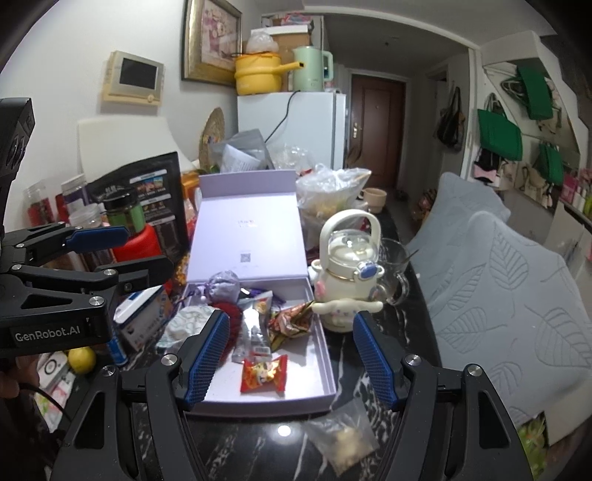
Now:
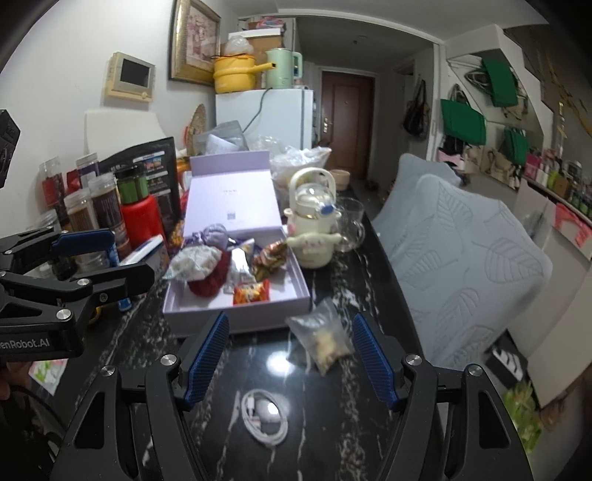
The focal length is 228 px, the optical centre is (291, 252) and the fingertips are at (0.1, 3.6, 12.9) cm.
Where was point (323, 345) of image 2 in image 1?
[344, 444]
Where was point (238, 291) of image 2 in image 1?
[249, 368]
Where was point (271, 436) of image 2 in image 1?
out of view
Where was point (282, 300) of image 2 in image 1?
[300, 397]
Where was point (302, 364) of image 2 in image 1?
[317, 461]
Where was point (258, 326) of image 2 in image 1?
[269, 413]
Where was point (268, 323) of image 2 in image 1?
[282, 412]
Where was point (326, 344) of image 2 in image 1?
[348, 443]
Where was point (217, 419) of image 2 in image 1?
out of view
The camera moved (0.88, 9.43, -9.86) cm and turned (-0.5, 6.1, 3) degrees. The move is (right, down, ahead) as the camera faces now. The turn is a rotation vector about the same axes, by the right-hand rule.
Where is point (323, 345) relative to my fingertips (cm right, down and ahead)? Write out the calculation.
Same point in image 1: (344, 444)
Lens distortion: too large to triangulate
Depth ≈ 28.4 cm
Right of the camera ≈ 4.3 cm
Down from the camera ≈ 12.3 cm
From the fingertips = (right, down, depth) − fingertips = (4.3, 12.3, 28.4) − (0.1, 3.6, 12.9) = (4.2, 8.7, 15.5) cm
Is that point where the fingertips would close? no
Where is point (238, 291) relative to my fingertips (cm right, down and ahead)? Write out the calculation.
Same point in image 1: (249, 368)
Lens distortion: too large to triangulate
Depth ≈ 36.8 cm
Right of the camera ≈ -8.7 cm
Down from the camera ≈ 6.4 cm
From the fingertips = (right, down, depth) − fingertips = (-8.7, 6.4, 36.8) − (0.1, 3.6, 12.9) = (-8.8, 2.8, 23.9) cm
Is that point where the fingertips would close? no
